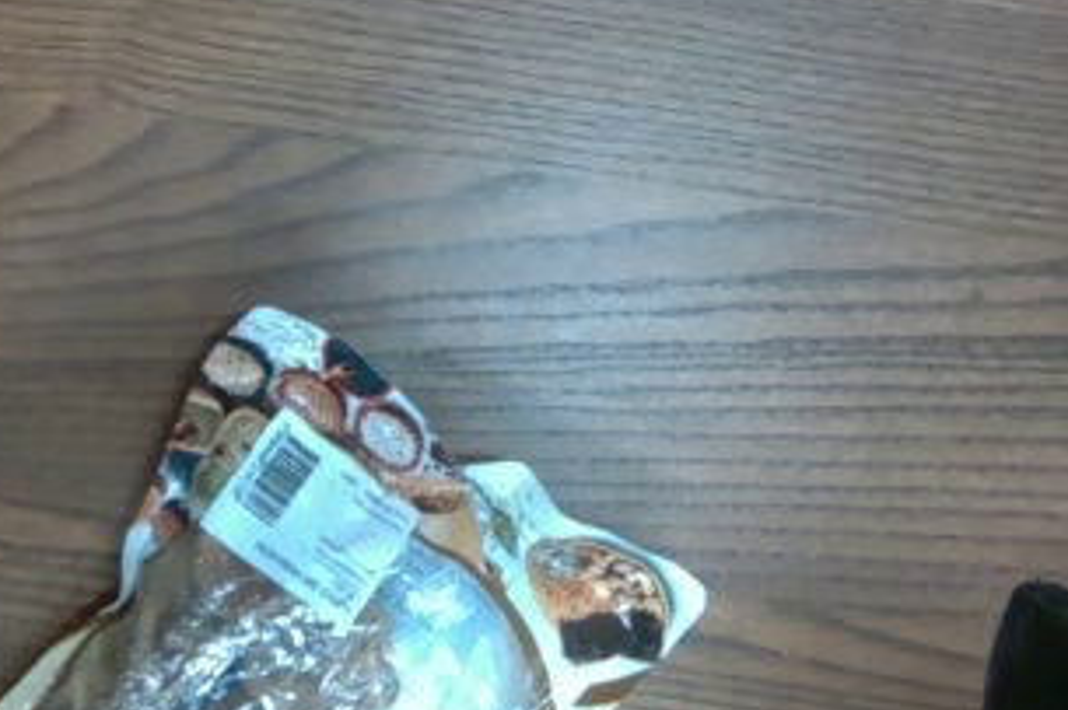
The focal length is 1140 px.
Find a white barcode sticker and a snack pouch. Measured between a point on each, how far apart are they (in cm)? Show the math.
White barcode sticker: pixel (302, 515), depth ≈ 30.6 cm
Snack pouch: pixel (372, 641), depth ≈ 30.1 cm
Difference in the image plane ≈ 3.7 cm
Depth difference = 30.6 − 30.1 = 0.5 cm
Distance = √(difference in the image plane² + depth difference²) = √(3.7² + 0.5²) = 3.7 cm
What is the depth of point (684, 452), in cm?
34.4
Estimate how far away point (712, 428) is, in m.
0.345
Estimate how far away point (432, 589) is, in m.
0.304
